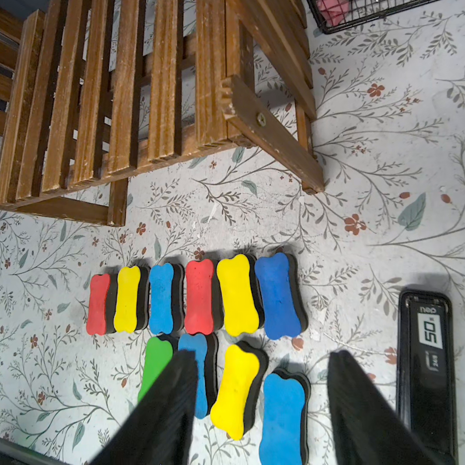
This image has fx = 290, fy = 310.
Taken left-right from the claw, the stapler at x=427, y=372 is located 0.11 m to the right.
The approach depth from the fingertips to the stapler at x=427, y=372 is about 0.06 m.
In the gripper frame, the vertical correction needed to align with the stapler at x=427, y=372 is 0.10 m down.
